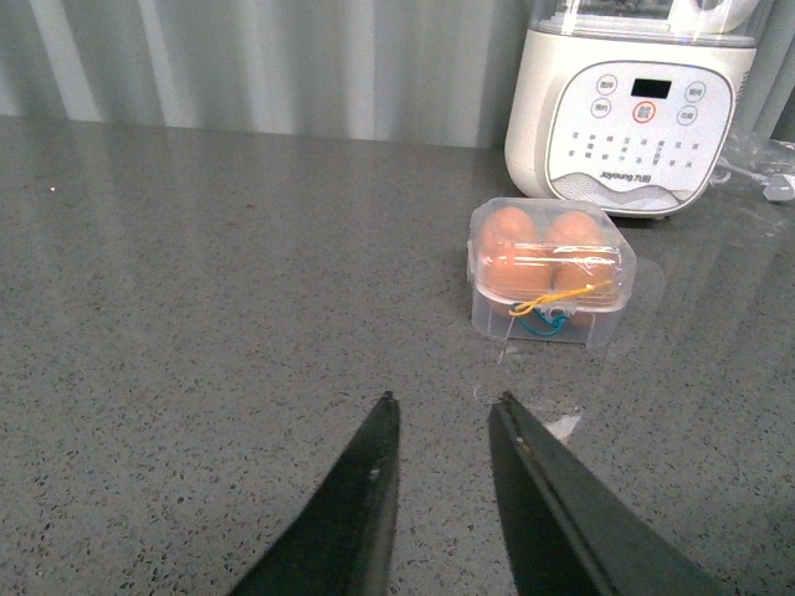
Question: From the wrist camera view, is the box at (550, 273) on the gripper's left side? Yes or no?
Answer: no

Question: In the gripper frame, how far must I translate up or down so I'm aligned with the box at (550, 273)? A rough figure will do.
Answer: down: 3 in

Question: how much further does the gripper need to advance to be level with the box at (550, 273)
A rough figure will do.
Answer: 8 in

